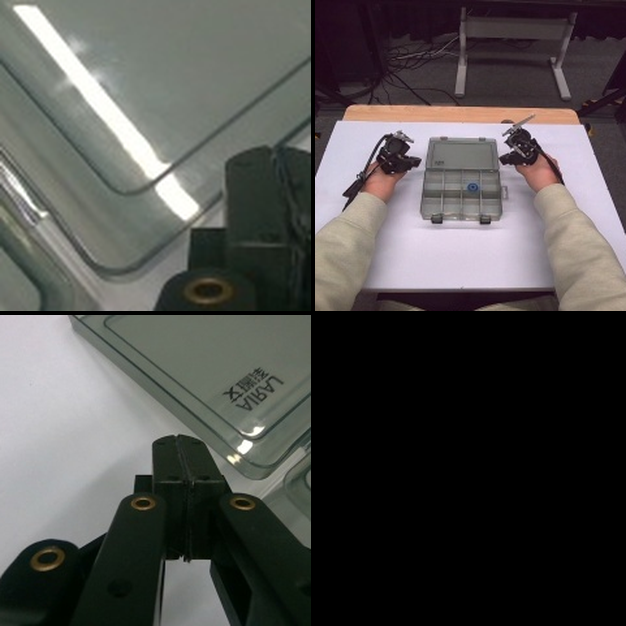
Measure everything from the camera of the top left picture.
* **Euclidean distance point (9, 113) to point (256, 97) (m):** 0.06
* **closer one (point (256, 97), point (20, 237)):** point (20, 237)
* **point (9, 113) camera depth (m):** 0.15
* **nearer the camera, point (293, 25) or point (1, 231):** point (1, 231)
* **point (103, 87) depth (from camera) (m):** 0.15
